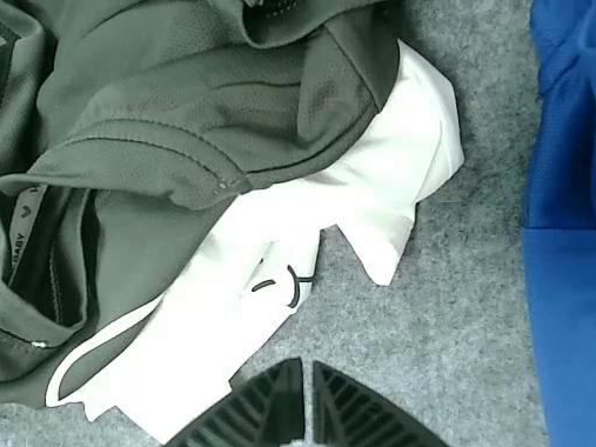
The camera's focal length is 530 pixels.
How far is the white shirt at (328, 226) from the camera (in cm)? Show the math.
Real size ≈ 18.1 cm
Endpoints: (127, 415), (455, 107)
Apparent size = √((455 - 127)² + (415 - 107)²) = 450 px
Depth = focal length × real size / apparent size = 530 × 18.1 / 450 = 21.3 cm
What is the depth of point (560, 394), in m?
0.200
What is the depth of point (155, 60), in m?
0.176
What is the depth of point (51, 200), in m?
0.207
